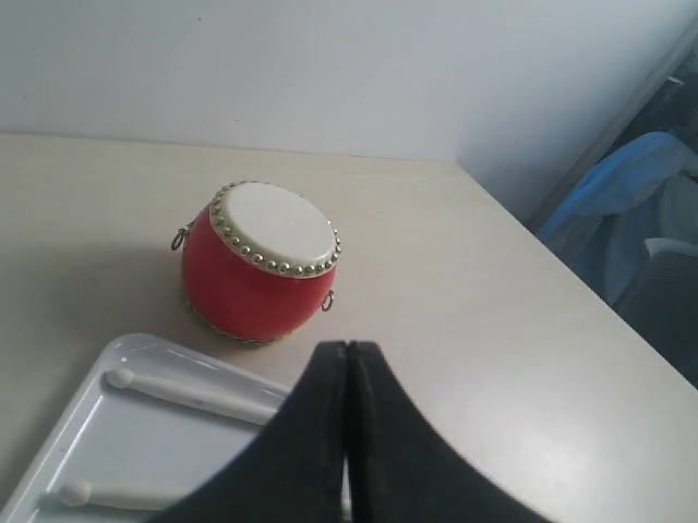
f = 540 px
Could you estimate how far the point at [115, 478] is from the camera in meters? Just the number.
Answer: 0.350
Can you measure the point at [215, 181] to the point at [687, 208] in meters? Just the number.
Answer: 1.789
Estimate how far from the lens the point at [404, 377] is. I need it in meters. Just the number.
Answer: 0.548
